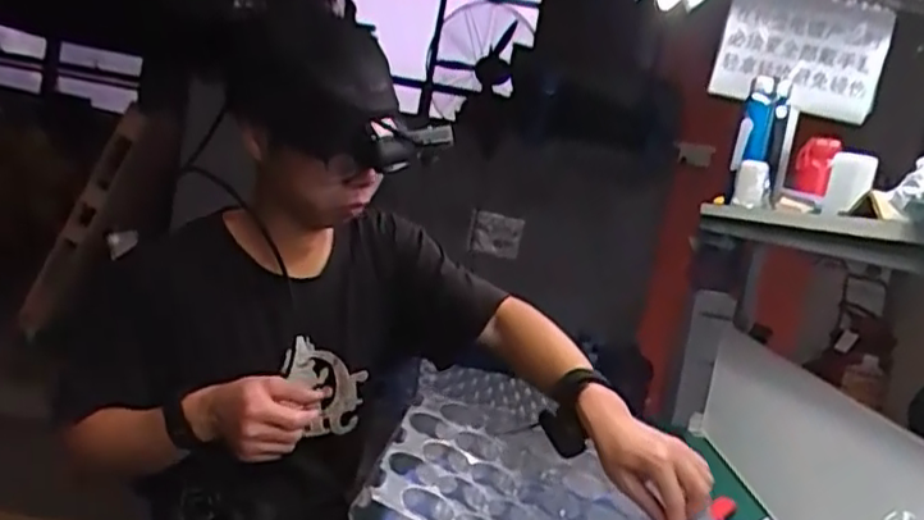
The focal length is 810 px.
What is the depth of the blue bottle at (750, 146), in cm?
141.6
